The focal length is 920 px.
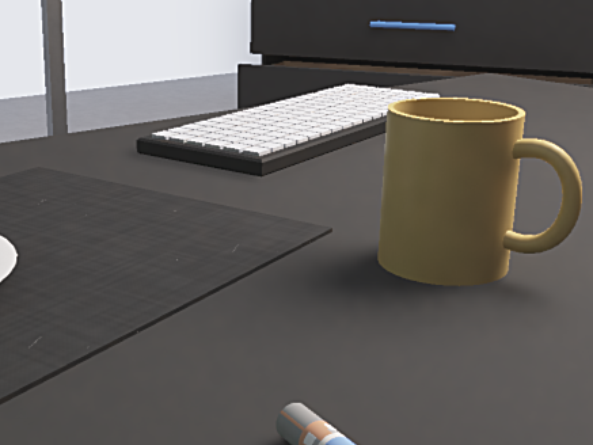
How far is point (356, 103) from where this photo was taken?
0.939 m

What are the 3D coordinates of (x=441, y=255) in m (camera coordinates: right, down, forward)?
(0.078, 0.018, 0.506)

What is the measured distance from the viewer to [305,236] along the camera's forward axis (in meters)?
0.574

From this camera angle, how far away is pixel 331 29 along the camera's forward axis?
6.446 ft

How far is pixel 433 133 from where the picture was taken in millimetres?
489

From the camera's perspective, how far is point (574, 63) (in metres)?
1.844

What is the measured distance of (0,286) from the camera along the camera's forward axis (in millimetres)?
477

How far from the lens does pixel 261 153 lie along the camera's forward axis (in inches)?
28.65

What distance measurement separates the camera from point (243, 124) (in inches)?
32.78

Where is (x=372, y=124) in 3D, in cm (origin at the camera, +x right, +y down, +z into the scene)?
(7.0, -9.1, 86.2)

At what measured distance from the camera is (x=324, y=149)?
79.3 centimetres
